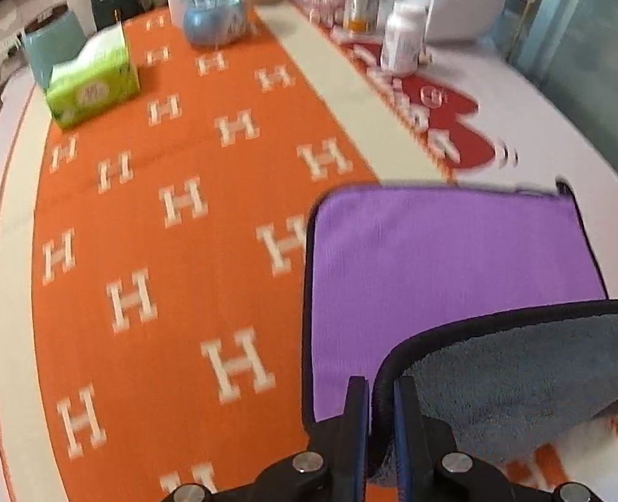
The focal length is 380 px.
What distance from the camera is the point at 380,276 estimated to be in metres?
0.31

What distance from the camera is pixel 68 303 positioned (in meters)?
0.31

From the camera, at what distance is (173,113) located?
0.45m

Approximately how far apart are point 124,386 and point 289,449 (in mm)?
144

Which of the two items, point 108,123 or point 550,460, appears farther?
point 108,123

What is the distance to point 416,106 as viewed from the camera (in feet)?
1.44

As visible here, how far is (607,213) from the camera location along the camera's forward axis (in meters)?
0.35

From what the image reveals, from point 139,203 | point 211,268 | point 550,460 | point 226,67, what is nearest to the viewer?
point 550,460

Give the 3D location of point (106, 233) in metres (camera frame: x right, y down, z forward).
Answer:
(-0.208, -0.023, 0.353)

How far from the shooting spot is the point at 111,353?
286 mm

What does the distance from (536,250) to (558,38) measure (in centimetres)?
54.6

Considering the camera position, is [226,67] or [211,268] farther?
[226,67]

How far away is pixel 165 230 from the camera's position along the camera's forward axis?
34.9 centimetres

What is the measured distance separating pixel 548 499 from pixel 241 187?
0.35 m

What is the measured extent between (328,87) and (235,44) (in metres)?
0.20

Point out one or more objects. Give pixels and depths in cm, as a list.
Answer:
- blue snow globe [212, 6]: 48.3 cm
- white bottle [404, 40]: 43.1 cm
- green tissue box [94, 83]: 43.0 cm
- towel [450, 257]: 31.5 cm

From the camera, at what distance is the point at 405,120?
423mm

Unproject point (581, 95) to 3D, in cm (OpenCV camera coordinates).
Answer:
(48.7, -31.2, 53.7)
